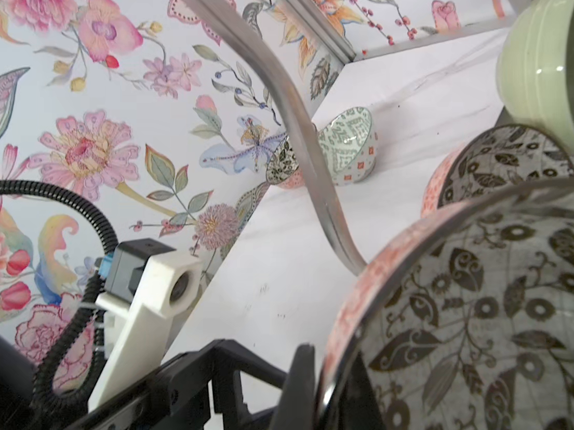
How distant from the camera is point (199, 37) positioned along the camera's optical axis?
2.111 feet

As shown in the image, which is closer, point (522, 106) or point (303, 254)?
point (522, 106)

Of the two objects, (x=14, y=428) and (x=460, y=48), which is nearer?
(x=14, y=428)

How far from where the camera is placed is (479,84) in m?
0.389

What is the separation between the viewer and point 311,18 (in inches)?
27.44

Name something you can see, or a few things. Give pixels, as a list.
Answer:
- bowl (539, 328)

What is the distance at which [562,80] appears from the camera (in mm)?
176

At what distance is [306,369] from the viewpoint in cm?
8.7

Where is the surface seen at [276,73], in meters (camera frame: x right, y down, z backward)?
(-0.005, -0.072, -0.181)

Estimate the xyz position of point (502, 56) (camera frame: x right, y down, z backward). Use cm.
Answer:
(15.3, -10.5, -22.1)

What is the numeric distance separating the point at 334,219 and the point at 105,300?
5.66 inches

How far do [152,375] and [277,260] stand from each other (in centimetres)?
31.5

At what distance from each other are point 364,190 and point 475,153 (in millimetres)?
245

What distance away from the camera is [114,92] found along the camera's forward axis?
0.611m

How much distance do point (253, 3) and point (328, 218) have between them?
61.1cm

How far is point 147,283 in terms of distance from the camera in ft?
0.720

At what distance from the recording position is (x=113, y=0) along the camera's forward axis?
576 mm

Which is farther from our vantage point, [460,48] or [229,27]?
[460,48]
